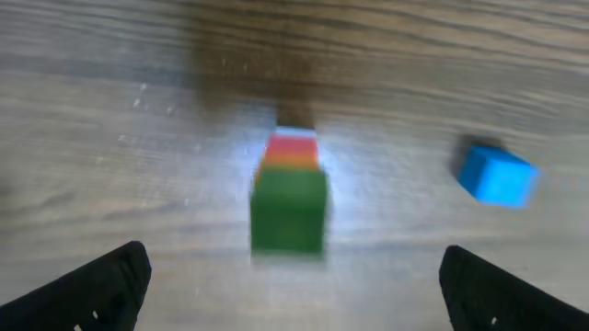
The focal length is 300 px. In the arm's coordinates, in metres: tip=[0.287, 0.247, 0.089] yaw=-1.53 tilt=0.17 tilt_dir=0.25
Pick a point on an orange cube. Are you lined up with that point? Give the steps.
Orange cube: at (293, 160)
Where the gripper would land: (295, 244)
Offset right in the image: about -0.003 m
Offset up in the image: about 0.022 m
Image right, in the arm's axes = (cos(yaw), sin(yaw)) = (cos(-1.53), sin(-1.53)) = (0.041, -0.999)
Image up, in the arm's axes = (-sin(yaw), cos(yaw)) = (0.999, 0.041)
Move = offset right * image right + offset up * image up = -0.003 * (0.041, -0.999) + 0.022 * (0.999, 0.041) = (0.022, 0.004) m
Target = tip + move = (0.287, 0.247) + (0.022, 0.004) = (0.309, 0.251) m
Length of the move = sqrt(0.022^2 + 0.004^2) = 0.022 m
Lined up (within 0.02 m)? 0.022 >= 0.02, so no
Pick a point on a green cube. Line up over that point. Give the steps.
Green cube: at (287, 211)
Where the gripper would land: (295, 244)
Offset right in the image: about -0.003 m
Offset up in the image: about 0.014 m
Image right, in the arm's axes = (cos(yaw), sin(yaw)) = (cos(-1.53), sin(-1.53)) = (0.041, -0.999)
Image up, in the arm's axes = (-sin(yaw), cos(yaw)) = (0.999, 0.041)
Move = offset right * image right + offset up * image up = -0.003 * (0.041, -0.999) + 0.014 * (0.999, 0.041) = (0.014, 0.004) m
Target = tip + move = (0.287, 0.247) + (0.014, 0.004) = (0.301, 0.251) m
Length of the move = sqrt(0.014^2 + 0.004^2) = 0.015 m
Lined up before moving (within 0.02 m)? 0.015 < 0.02, so yes
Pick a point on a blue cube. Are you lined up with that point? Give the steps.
Blue cube: at (497, 175)
Where the gripper would land: (295, 244)
Offset right in the image: about 0.112 m
Offset up in the image: about 0.005 m
Image right, in the arm's axes = (cos(yaw), sin(yaw)) = (cos(-1.53), sin(-1.53)) = (0.041, -0.999)
Image up, in the arm's axes = (-sin(yaw), cos(yaw)) = (0.999, 0.041)
Move = offset right * image right + offset up * image up = 0.112 * (0.041, -0.999) + 0.005 * (0.999, 0.041) = (0.010, -0.112) m
Target = tip + move = (0.287, 0.247) + (0.010, -0.112) = (0.297, 0.135) m
Length of the move = sqrt(0.010^2 + (-0.112)^2) = 0.112 m
Lined up (within 0.02 m)? 0.112 >= 0.02, so no
